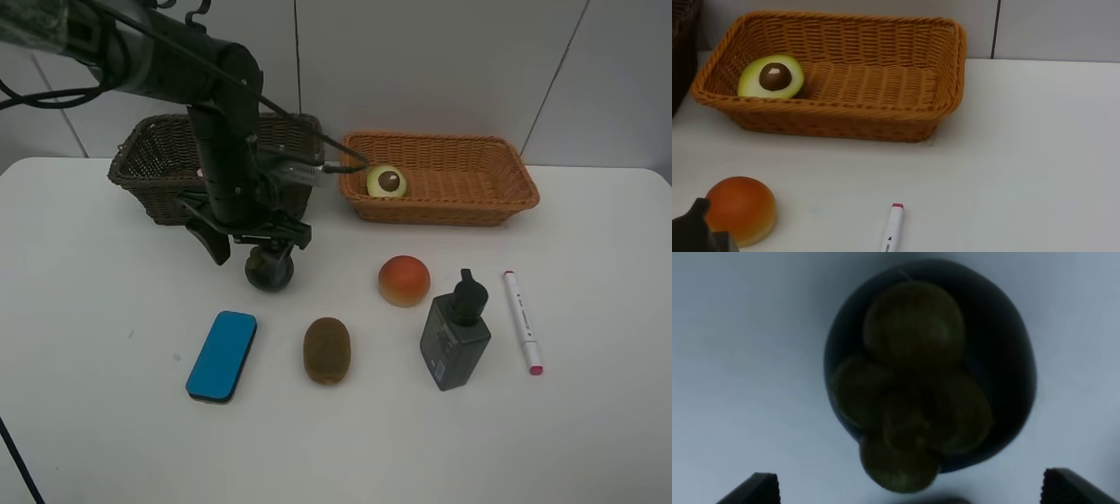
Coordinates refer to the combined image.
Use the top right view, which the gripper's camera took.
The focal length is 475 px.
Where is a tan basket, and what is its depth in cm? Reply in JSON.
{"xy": [858, 114], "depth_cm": 49.4}
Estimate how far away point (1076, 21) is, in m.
0.616
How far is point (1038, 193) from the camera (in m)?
0.499
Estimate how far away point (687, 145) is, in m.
0.561
